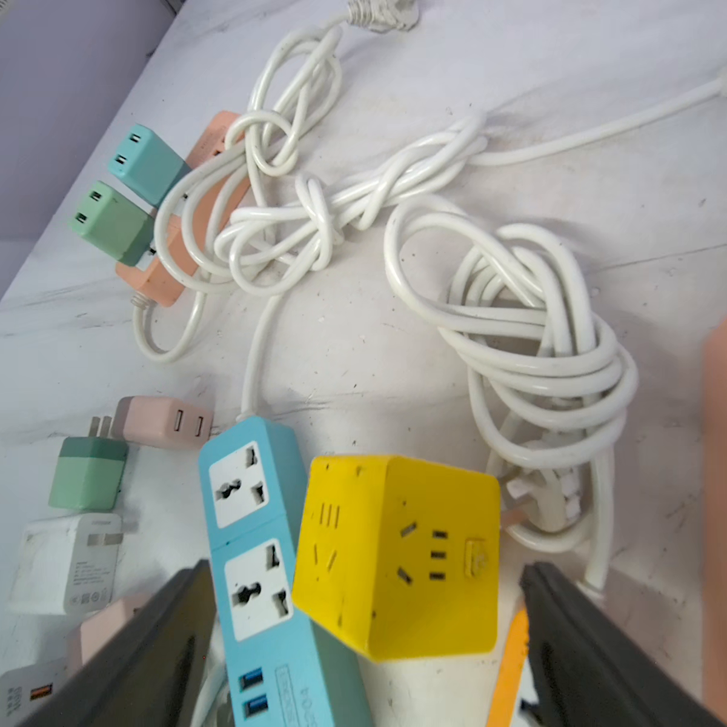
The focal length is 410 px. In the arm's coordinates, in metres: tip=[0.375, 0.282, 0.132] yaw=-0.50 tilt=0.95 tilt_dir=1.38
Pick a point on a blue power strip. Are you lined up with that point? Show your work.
Blue power strip: at (292, 672)
Going straight down, the gripper lands at: (421, 577)
Offset right in the picture ≈ -0.071 m
Offset up in the picture ≈ -0.037 m
Picture right, in the arm's axes = (cos(yaw), sin(yaw)) = (cos(-0.50), sin(-0.50)) = (0.878, -0.479)
Picture up, in the arm's axes = (-sin(yaw), cos(yaw)) = (0.479, 0.878)
Move = offset right × picture right + offset up × picture up = -0.071 × (0.878, -0.479) + (-0.037) × (0.479, 0.878) = (-0.080, 0.002) m
Target = tip + move = (0.375, 0.282) + (-0.080, 0.002) = (0.295, 0.284) m
Length of the move = √((-0.080)² + 0.002²) = 0.080 m
Lined up (within 0.02 m)? 0.080 ≥ 0.02, so no
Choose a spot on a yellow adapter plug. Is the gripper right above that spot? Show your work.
Yellow adapter plug: at (401, 521)
Going straight down, the gripper lands at: (421, 577)
Offset right in the picture ≈ -0.005 m
Offset up in the picture ≈ 0.017 m
Picture right, in the arm's axes = (cos(yaw), sin(yaw)) = (cos(-0.50), sin(-0.50)) = (0.878, -0.479)
Picture up, in the arm's axes = (-sin(yaw), cos(yaw)) = (0.479, 0.878)
Move = offset right × picture right + offset up × picture up = -0.005 × (0.878, -0.479) + 0.017 × (0.479, 0.878) = (0.004, 0.017) m
Target = tip + move = (0.375, 0.282) + (0.004, 0.017) = (0.379, 0.299) m
Length of the move = √(0.004² + 0.017²) = 0.017 m
Lined up (within 0.02 m)? 0.017 < 0.02, so yes
